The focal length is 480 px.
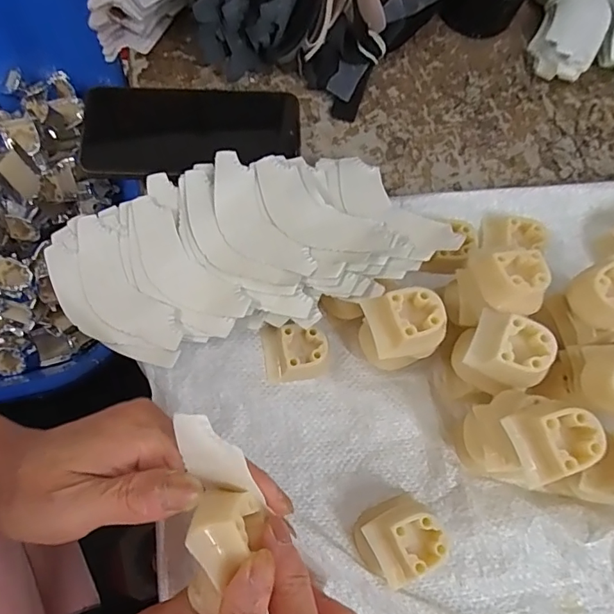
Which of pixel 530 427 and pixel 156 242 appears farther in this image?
pixel 156 242

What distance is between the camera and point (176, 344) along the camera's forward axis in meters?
0.304

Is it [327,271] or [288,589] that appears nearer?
[288,589]

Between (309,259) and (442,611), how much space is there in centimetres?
22.7

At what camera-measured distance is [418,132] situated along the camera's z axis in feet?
1.354

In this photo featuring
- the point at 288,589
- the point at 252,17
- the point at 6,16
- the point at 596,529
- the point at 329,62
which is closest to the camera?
the point at 288,589

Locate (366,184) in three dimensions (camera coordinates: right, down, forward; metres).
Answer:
(0.039, -0.085, 0.358)

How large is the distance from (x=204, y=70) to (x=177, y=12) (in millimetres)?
55

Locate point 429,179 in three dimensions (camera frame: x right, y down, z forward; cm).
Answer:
(9.0, -9.6, 39.8)

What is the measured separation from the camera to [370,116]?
0.410 m

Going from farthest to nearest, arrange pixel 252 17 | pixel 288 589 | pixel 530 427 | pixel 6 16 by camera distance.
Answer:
1. pixel 6 16
2. pixel 252 17
3. pixel 530 427
4. pixel 288 589

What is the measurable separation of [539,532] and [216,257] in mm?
266

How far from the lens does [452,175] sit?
0.403 meters

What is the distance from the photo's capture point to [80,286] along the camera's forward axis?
31.8cm

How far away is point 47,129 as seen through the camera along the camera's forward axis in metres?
0.444

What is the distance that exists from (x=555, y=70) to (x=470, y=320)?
25.2 centimetres

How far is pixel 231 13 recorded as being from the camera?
356 mm

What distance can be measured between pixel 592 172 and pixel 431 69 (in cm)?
15.3

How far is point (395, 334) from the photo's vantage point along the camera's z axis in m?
0.281

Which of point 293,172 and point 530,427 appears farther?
point 293,172

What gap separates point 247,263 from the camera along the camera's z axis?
1.048ft

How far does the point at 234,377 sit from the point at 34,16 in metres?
0.650

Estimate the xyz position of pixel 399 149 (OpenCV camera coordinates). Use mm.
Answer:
(68, -122, 403)
